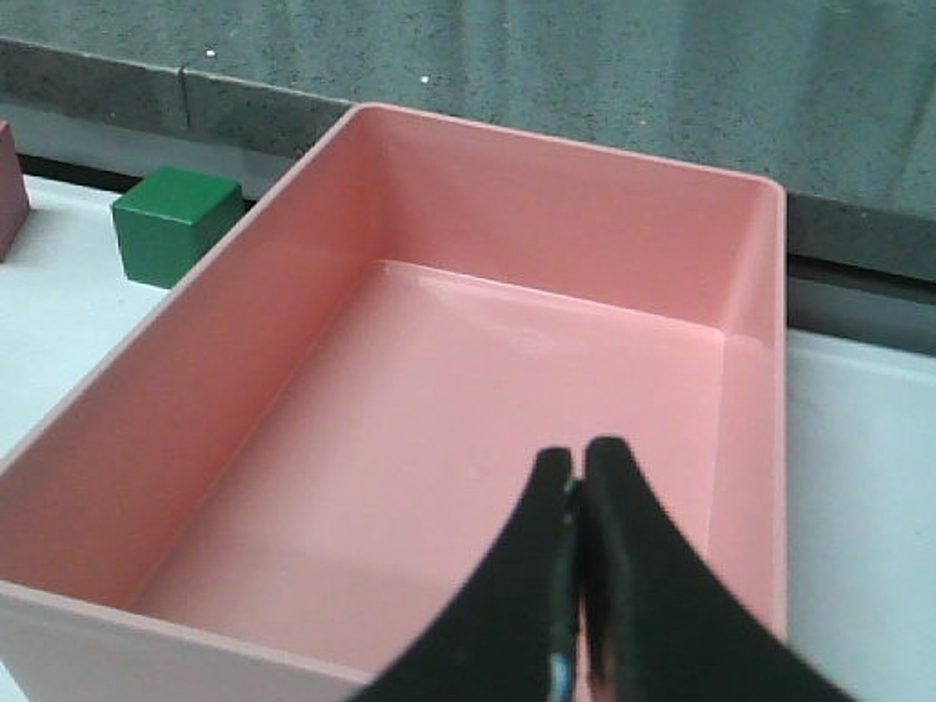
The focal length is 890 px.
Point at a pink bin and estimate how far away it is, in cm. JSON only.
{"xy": [251, 506], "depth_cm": 38.8}
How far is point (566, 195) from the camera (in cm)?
49.9
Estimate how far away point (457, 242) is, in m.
0.531
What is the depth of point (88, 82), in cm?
53.3
